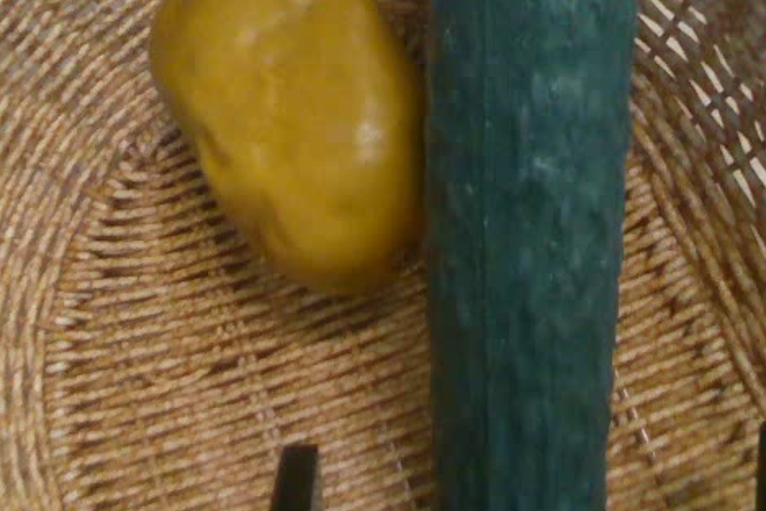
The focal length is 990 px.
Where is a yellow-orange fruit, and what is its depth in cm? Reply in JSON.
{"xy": [295, 110], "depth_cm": 21.4}
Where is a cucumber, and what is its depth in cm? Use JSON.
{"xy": [532, 235], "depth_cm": 18.1}
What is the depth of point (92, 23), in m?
0.258
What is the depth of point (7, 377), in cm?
26.6
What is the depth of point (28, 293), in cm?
26.9
